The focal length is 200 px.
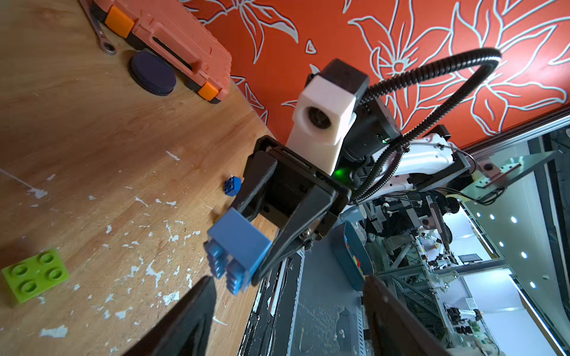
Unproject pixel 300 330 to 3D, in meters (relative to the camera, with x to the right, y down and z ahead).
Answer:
(0.028, 0.342, 0.462)

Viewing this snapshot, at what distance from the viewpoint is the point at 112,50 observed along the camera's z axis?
1.190ft

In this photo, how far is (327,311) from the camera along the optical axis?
577mm

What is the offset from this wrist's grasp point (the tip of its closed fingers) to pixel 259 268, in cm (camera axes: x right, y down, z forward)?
(-2.0, 1.0, 4.0)

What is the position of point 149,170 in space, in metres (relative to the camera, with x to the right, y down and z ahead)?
(-0.231, -0.002, 0.333)

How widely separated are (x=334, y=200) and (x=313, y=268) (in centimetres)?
47.8

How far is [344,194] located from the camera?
196 millimetres

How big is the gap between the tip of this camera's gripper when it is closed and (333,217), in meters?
0.116

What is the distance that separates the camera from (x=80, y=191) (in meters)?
0.255

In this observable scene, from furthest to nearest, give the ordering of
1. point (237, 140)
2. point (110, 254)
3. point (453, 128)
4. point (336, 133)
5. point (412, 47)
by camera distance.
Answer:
point (453, 128) → point (412, 47) → point (237, 140) → point (110, 254) → point (336, 133)

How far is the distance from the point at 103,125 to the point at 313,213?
0.347 meters

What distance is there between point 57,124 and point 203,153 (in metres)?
0.215

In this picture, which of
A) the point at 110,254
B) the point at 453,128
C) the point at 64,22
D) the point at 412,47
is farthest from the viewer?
the point at 453,128

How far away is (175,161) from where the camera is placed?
378mm

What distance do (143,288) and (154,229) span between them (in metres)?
0.075

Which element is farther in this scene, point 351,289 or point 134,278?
point 351,289

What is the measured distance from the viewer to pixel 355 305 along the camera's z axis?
0.732 metres

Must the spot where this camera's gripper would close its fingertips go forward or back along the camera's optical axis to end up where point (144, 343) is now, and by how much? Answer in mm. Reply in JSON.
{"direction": "back", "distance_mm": 36}

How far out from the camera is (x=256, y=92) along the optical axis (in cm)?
76.2

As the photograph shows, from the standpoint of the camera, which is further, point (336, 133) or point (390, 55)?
point (390, 55)

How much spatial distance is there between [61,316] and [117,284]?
48mm

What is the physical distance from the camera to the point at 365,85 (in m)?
0.157

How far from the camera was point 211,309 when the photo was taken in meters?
0.095

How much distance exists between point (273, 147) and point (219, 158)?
12.18 inches

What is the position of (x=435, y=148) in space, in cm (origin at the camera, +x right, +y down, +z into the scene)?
(29.8, -4.5, 40.5)

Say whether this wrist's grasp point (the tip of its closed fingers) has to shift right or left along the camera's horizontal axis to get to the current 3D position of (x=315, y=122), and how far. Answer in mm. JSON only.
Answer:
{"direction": "right", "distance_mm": 22}

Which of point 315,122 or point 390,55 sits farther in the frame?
point 390,55
